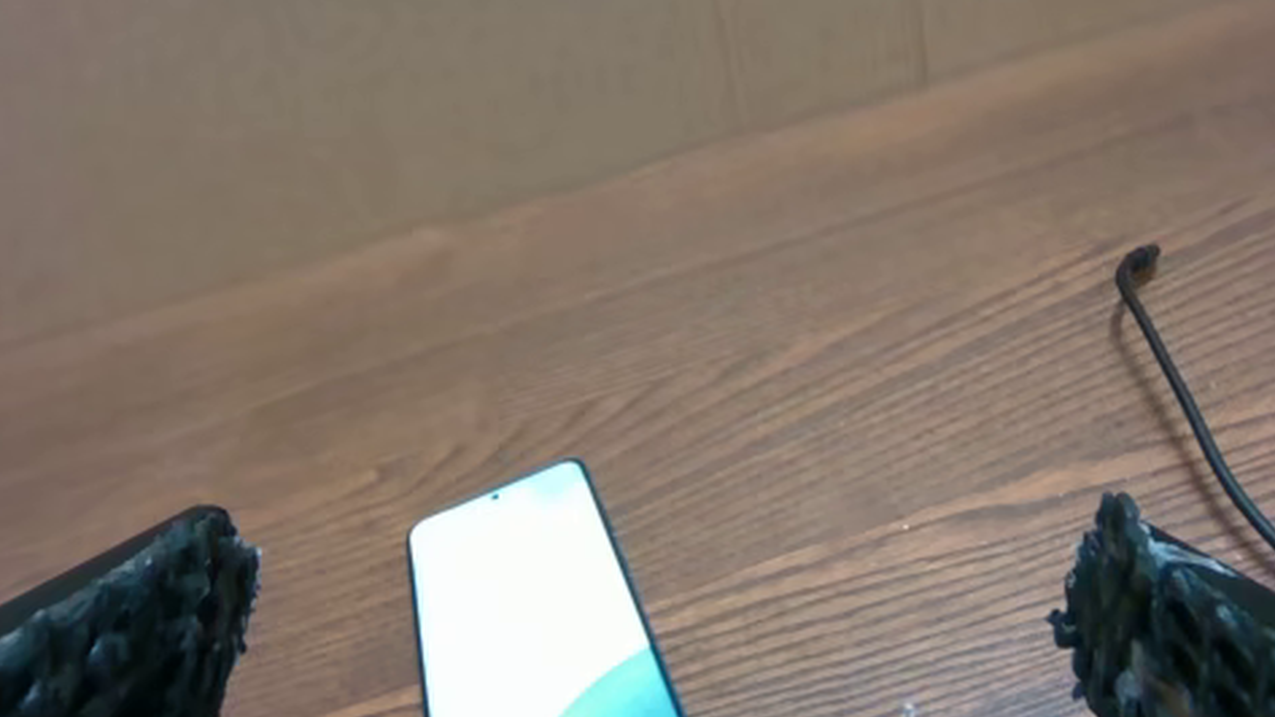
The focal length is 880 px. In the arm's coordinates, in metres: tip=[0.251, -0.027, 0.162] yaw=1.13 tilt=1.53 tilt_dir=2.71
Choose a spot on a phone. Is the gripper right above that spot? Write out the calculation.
Phone: pixel (543, 661)
Where the gripper would land: below the image
Offset right in the image ≈ -0.074 m
Offset up in the image ≈ 0.112 m
Image right, in the arm's axes = (cos(yaw), sin(yaw)) = (cos(1.13), sin(1.13)) = (0.427, 0.904)
Image up, in the arm's axes = (-sin(yaw), cos(yaw)) = (-0.904, 0.427)
Move = offset right × image right + offset up × image up = -0.074 × (0.427, 0.904) + 0.112 × (-0.904, 0.427) = (-0.133, -0.019) m
New position = tip + move = (0.251, -0.027) + (-0.133, -0.019) = (0.118, -0.046) m
Distance to move = √((-0.133)² + (-0.019)²) = 0.134 m
Lined up (within 0.02 m)? 0.134 ≥ 0.02, so no
